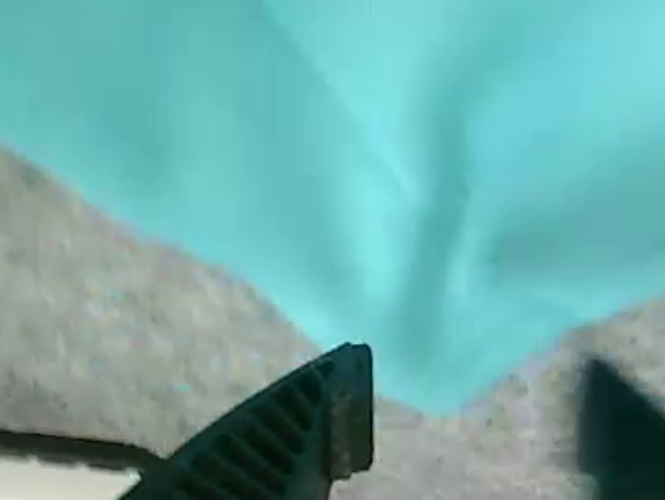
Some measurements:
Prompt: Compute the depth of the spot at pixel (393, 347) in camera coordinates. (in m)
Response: 0.183

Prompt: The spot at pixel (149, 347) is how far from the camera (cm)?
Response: 20.8

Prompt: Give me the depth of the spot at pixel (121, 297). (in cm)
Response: 19.8

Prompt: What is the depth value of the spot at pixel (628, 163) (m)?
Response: 0.137

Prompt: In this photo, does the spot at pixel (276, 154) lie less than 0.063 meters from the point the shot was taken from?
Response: no

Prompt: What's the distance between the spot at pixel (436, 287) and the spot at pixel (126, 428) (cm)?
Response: 10.9

